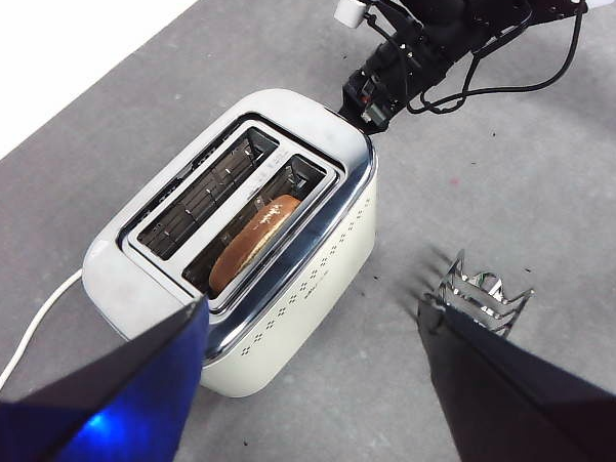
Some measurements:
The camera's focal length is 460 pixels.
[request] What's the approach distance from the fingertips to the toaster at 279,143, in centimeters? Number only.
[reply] 29.0
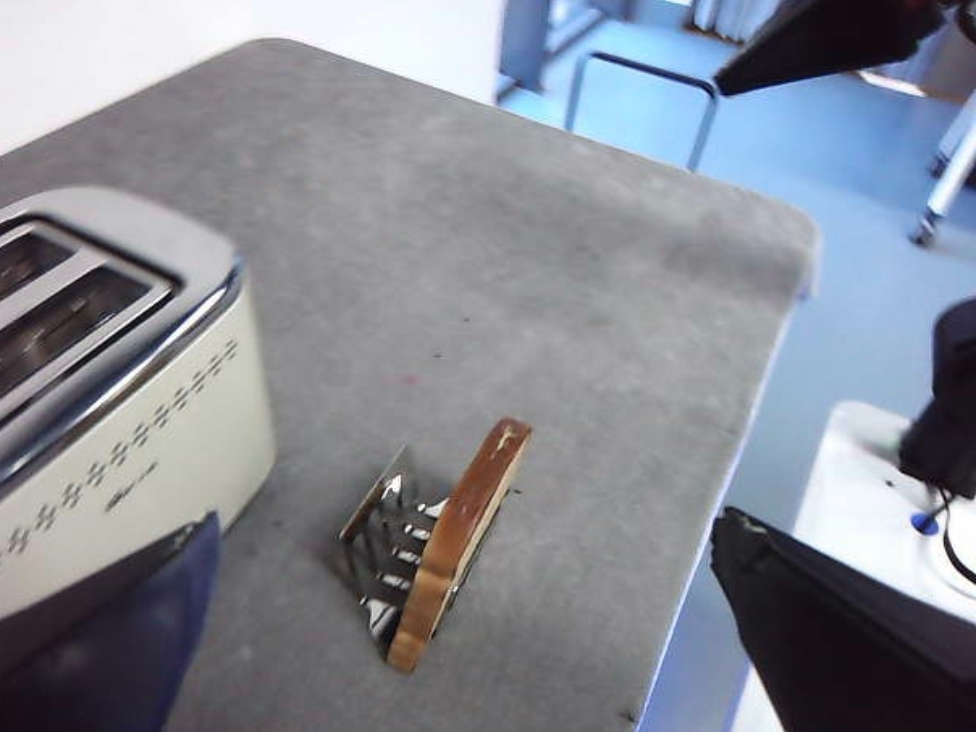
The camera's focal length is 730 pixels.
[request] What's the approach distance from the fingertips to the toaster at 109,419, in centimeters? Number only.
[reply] 18.4
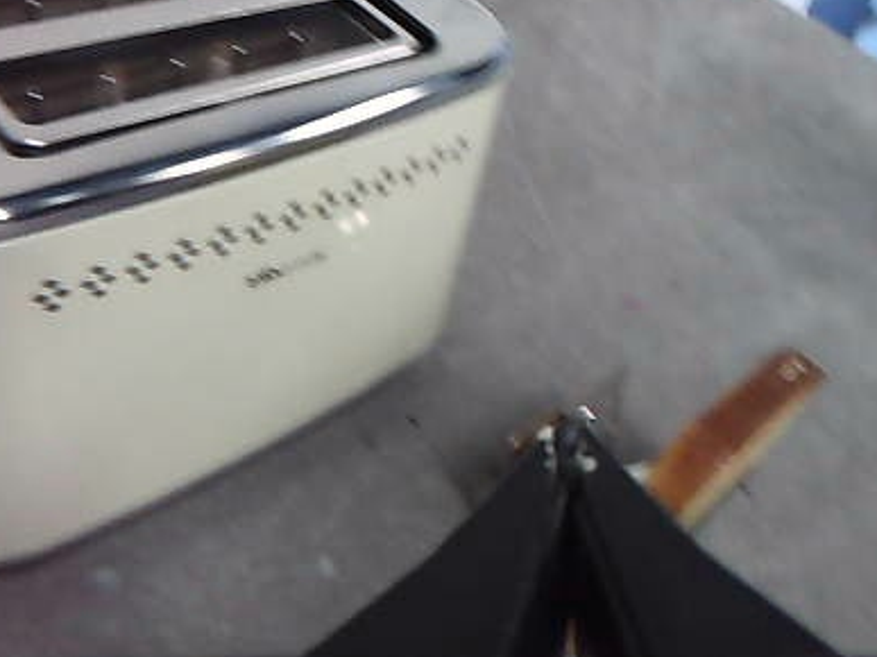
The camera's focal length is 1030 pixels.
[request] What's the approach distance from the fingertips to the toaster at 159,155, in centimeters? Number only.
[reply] 17.8
